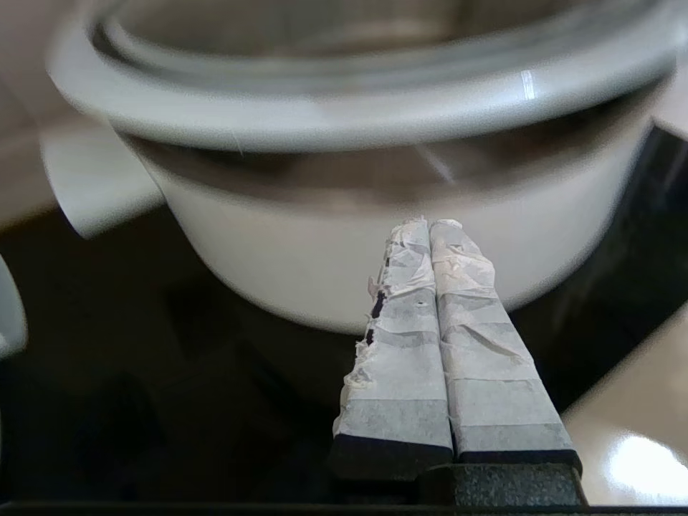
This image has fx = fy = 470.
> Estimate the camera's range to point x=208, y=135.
16.8 cm.
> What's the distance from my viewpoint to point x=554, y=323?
26.2 cm.
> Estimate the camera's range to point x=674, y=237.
28.6 cm.
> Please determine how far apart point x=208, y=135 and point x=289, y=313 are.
12.9 cm.
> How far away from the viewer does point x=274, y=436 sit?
24.5 cm.
